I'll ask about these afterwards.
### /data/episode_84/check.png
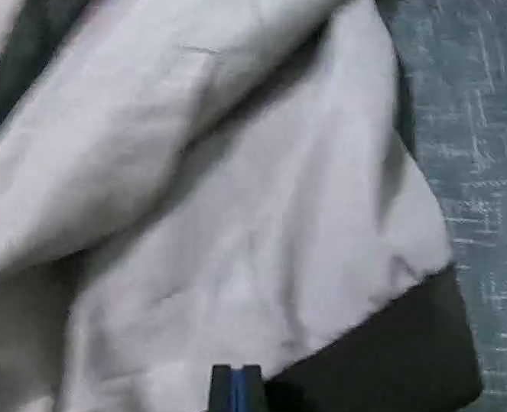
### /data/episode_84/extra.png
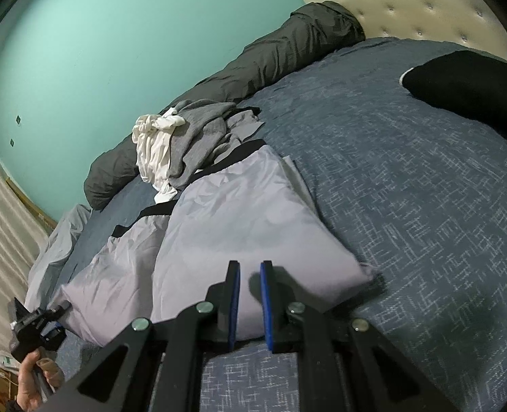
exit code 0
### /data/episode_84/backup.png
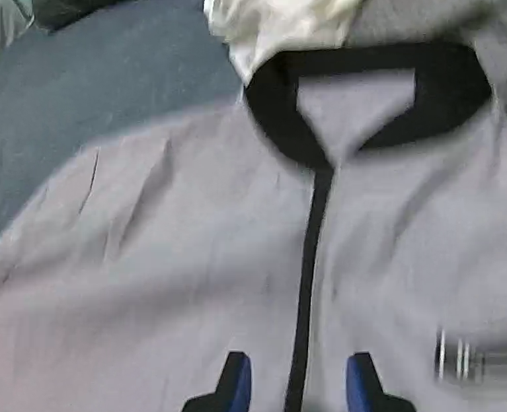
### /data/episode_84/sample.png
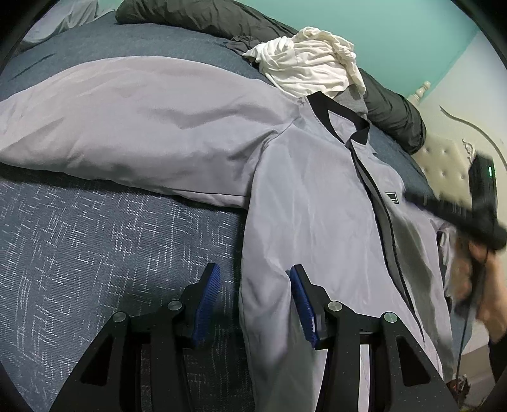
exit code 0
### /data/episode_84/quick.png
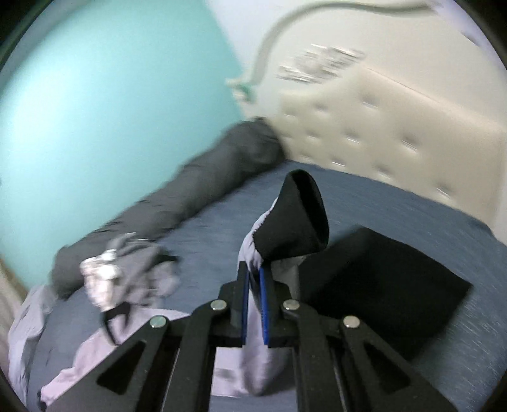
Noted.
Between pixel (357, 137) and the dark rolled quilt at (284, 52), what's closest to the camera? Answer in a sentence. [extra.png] It's pixel (357, 137).
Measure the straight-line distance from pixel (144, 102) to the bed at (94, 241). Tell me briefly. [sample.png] About 0.092 m apart.
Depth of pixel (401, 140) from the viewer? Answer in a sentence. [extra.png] That's 0.224 m.
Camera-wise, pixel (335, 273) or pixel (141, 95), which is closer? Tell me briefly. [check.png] Closer: pixel (335, 273)
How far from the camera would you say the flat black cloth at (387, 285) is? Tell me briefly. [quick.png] About 0.232 m from the camera.
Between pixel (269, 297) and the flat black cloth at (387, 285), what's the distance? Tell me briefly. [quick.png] Around 0.251 m.
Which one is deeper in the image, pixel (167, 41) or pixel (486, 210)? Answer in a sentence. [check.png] It's pixel (167, 41).
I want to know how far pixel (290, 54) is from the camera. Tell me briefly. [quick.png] 0.471 m or so.
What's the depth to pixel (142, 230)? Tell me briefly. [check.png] Maybe 0.180 m.
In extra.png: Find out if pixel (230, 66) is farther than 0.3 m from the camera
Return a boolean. True
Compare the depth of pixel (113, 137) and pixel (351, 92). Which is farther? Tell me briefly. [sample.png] Probably pixel (351, 92).
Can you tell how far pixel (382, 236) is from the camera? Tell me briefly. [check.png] Approximately 0.153 m.
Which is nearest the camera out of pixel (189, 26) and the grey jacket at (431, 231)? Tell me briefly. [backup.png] Going with the grey jacket at (431, 231).
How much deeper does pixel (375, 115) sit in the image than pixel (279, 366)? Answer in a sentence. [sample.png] The gap is 0.696 m.
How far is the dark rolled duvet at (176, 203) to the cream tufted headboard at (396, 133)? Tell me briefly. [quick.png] Roughly 0.915 m in a straight line.
